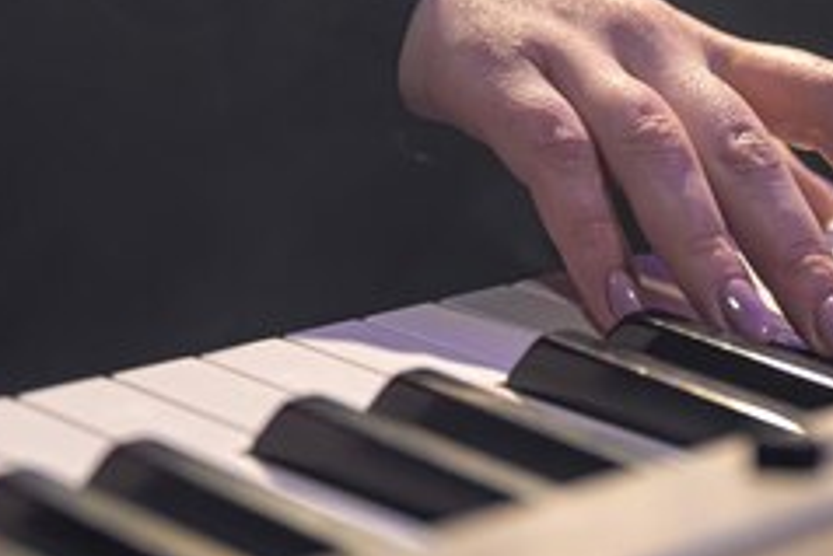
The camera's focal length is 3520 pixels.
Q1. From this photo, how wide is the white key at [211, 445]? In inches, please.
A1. 0.8 in.

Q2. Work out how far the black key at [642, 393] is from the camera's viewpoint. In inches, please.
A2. 32.0 in.

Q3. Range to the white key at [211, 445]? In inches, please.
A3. 30.8 in.

